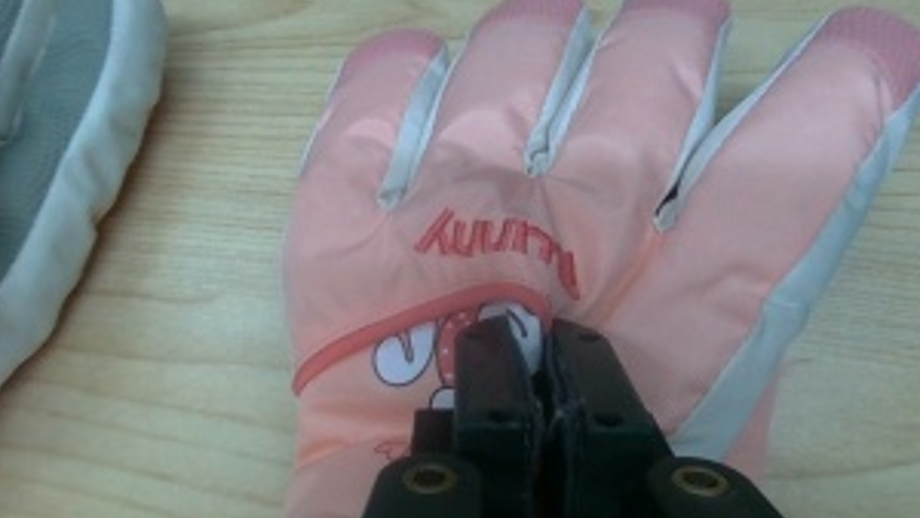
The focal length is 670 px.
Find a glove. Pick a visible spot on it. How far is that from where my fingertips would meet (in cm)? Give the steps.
Where the fingertips would meet: pixel (511, 397), depth ≈ 11.2 cm
Glove: pixel (529, 185), depth ≈ 12.5 cm
Forward = object depth - fingertip depth = 12.5 - 11.2 = 1.3 cm
Right of the fingertips ≈ 0.4 cm
Down from the fingertips ≈ -3.9 cm
Total distance = √(forward² + right² + down²) = √(1.3² + 0.4² + (-3.9)²) = 4.1 cm
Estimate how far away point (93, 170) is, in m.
0.15
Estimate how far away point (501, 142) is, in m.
0.13
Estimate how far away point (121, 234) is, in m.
0.17
